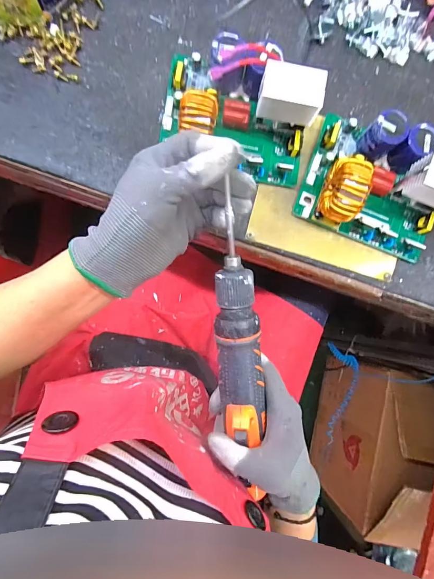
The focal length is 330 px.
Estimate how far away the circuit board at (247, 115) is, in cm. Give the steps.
Endpoints: (171, 63), (319, 111)
True size ≈ 15.2 cm
Size in pixels = sqrt((319 - 171)^2 + (111 - 63)^2) = 156 px
Depth = focal length * true size / size in pixels = 330 * 15.2 / 156 = 32.2 cm
